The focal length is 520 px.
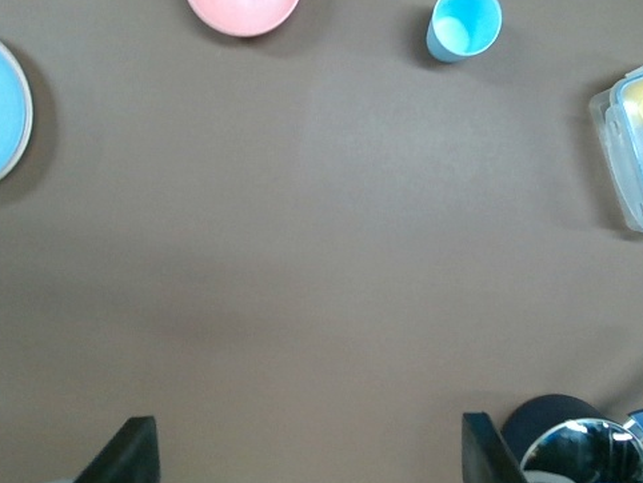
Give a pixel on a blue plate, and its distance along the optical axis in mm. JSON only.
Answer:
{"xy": [27, 112], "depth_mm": 614}

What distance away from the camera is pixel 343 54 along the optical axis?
63.3 centimetres

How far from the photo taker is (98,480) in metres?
0.118

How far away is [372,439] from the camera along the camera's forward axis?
684 millimetres

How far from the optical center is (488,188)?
2.135ft

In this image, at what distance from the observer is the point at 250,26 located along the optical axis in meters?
0.610

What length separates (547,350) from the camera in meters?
0.674

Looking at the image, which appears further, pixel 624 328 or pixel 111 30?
pixel 624 328

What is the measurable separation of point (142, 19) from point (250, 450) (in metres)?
0.559

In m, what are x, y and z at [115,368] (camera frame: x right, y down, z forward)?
(-0.262, 0.162, 0.670)

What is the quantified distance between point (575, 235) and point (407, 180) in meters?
0.234

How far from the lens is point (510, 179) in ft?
2.133

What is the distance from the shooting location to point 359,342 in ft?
2.197

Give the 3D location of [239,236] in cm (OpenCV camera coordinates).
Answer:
(-10.2, -0.6, 65.4)

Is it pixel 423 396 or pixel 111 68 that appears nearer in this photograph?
pixel 111 68

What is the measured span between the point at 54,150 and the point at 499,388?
64.4 cm

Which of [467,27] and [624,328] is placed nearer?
[467,27]

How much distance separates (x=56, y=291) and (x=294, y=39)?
431 mm
